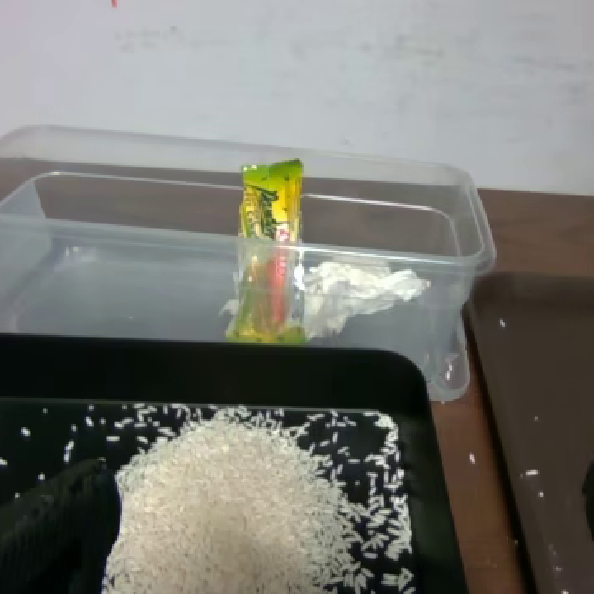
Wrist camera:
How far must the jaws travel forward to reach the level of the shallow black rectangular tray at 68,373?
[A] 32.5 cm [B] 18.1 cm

B

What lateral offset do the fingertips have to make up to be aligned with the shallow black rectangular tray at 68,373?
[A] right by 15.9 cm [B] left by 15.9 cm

B

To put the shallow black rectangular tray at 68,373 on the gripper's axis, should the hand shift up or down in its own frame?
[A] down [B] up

A

